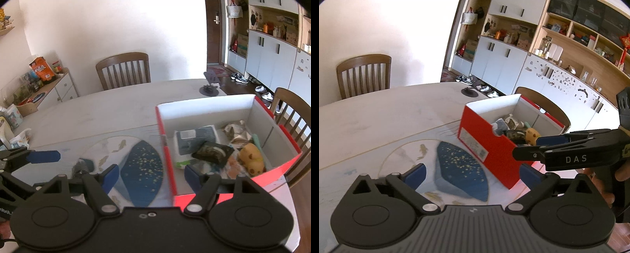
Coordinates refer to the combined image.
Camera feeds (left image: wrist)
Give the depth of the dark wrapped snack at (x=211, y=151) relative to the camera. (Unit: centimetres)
about 25.0 cm
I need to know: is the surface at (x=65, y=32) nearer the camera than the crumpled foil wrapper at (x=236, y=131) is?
nope
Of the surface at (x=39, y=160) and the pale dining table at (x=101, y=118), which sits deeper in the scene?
the pale dining table at (x=101, y=118)
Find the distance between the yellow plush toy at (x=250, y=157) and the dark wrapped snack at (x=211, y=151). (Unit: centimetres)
about 9.6 cm
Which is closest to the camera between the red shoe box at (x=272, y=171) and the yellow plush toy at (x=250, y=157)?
the red shoe box
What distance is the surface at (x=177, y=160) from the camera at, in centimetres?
about 29.2 cm
